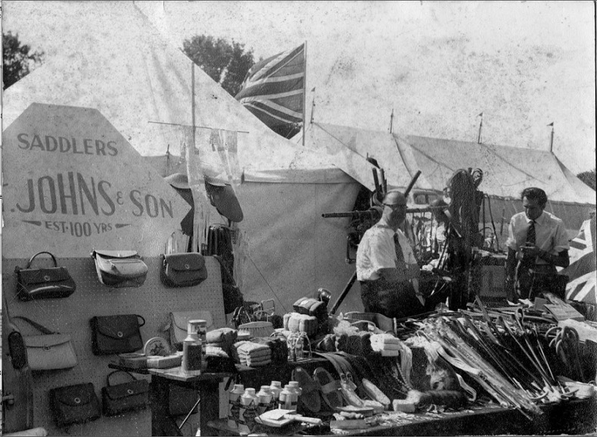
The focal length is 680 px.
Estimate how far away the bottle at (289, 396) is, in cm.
408.2
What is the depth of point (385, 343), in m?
4.801
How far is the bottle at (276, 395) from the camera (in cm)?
410.2
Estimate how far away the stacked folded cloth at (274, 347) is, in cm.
434.0
